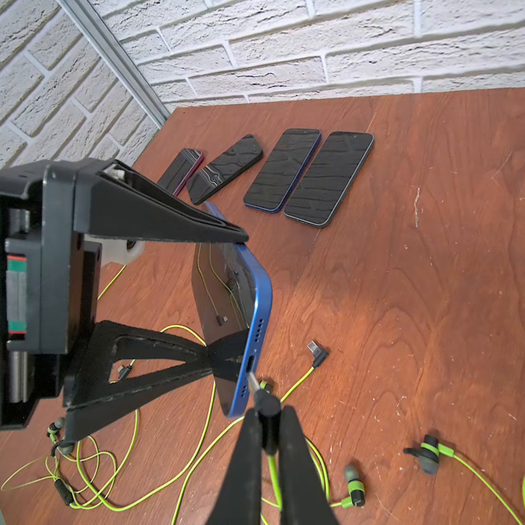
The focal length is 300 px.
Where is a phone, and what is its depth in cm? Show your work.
Pixel: (326, 183)
Opposite edges: (302, 222), (356, 132)
Apparent size = √((356 − 302)² + (222 − 132)²) = 105 px
Real size ≈ 14.8 cm
Depth = focal length × real size / apparent size = 300 × 14.8 / 105 = 42.3 cm
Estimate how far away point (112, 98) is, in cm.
66.5
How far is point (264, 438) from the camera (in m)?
0.08
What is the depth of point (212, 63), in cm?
56.4
